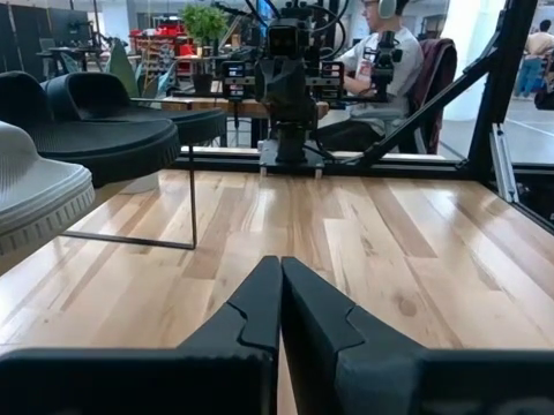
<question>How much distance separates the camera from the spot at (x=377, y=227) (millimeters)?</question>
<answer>556 millimeters.</answer>
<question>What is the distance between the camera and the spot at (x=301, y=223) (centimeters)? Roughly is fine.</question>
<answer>56 centimeters.</answer>
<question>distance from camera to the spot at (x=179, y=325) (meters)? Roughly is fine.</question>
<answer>0.35 meters.</answer>
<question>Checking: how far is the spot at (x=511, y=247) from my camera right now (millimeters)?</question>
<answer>514 millimeters.</answer>
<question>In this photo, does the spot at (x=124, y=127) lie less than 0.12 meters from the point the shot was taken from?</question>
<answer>Nope.</answer>
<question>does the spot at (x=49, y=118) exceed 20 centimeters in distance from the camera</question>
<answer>Yep.</answer>
